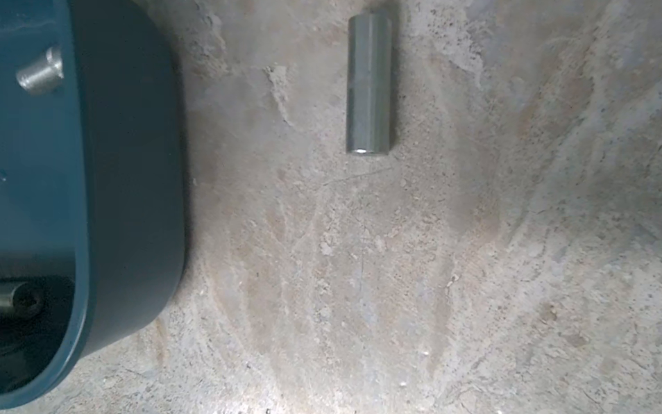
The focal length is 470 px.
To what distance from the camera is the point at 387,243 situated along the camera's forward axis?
18.3cm

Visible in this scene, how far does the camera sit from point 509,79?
0.166 m

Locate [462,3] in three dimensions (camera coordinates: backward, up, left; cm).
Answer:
(-17.1, 6.9, -4.9)

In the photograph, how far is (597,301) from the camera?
15.6cm

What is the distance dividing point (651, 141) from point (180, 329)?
0.669 feet

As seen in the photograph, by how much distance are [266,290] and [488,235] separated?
0.095 m

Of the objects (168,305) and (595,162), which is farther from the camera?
(168,305)

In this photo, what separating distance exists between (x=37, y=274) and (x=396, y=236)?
0.184 m

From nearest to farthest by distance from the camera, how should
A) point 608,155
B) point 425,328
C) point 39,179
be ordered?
point 608,155
point 425,328
point 39,179

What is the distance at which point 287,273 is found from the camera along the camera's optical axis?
0.199 m

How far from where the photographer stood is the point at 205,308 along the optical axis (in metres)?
0.215

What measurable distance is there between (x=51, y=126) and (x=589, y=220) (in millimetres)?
240

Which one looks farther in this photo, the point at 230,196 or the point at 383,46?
the point at 230,196

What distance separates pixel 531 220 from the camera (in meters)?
0.164

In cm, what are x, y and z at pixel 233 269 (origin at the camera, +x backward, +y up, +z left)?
(-20.9, -2.6, 4.1)

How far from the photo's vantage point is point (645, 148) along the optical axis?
0.493 ft

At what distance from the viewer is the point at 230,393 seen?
0.212m

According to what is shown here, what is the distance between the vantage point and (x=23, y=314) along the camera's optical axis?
0.235 metres

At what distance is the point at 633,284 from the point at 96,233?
17.6 centimetres

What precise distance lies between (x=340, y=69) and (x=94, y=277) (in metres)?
0.111

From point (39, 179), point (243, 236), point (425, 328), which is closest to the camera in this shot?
point (425, 328)

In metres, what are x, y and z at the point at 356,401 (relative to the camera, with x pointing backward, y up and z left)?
(-0.190, -0.075, -0.012)
